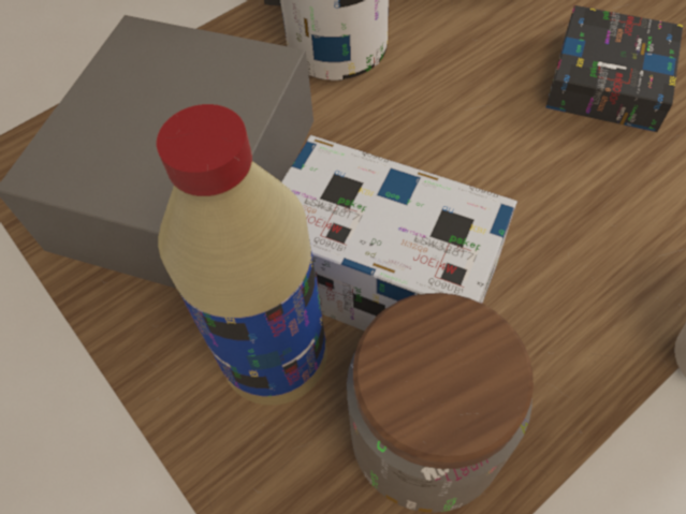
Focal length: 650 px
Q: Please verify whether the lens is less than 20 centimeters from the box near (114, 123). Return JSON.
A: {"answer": false}
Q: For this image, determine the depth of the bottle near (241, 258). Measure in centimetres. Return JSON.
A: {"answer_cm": 24.0}
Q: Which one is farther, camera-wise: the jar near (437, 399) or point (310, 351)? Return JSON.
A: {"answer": "point (310, 351)"}
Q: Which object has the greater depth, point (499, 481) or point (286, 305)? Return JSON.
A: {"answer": "point (499, 481)"}
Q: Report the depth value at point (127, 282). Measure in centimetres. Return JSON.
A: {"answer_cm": 40.4}
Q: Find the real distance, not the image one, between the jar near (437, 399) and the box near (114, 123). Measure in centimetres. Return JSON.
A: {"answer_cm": 25.3}
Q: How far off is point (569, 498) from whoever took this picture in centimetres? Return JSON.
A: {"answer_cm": 33.0}
